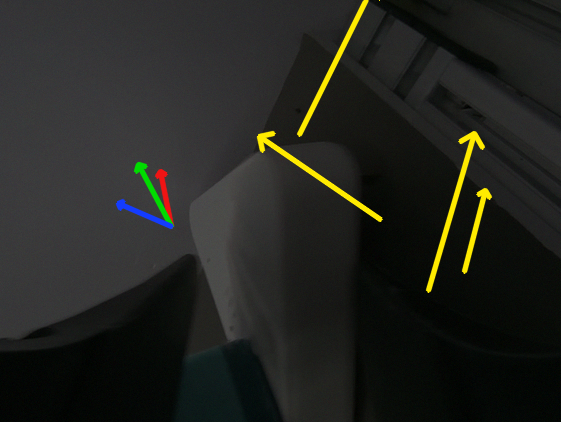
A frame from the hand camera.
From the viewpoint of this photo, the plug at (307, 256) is 12 centimetres away.
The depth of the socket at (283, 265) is 12 centimetres.
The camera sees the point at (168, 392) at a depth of 11 centimetres.
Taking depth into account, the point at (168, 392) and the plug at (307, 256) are 6 centimetres apart.
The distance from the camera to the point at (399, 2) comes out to 17 centimetres.
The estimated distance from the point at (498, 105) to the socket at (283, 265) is 9 centimetres.
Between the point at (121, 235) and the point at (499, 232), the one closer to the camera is the point at (499, 232).
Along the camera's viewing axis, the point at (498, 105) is 12 centimetres out.
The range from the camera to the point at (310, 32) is 19 centimetres.
